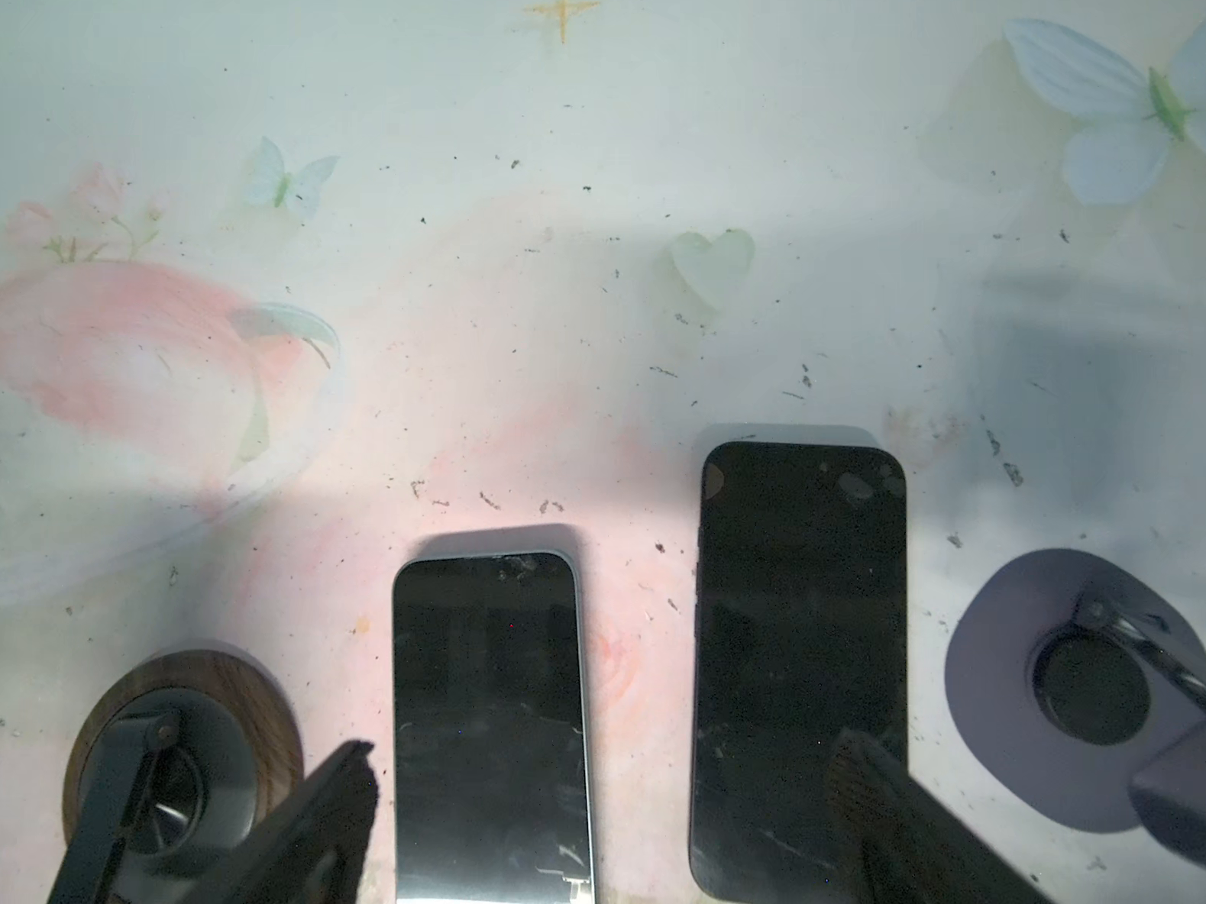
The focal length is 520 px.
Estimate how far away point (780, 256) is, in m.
0.212
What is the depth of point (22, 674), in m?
0.214
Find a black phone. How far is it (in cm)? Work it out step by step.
Pixel: (803, 511)
Edge pixels: (696, 671), (906, 677)
Size in the image = √((906 - 696)² + (677 - 671)²) = 210 px
Actual size ≈ 7.1 cm
Depth = focal length × actual size / size in the image = 520 × 7.1 / 210 = 17.6 cm
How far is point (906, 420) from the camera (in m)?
0.198
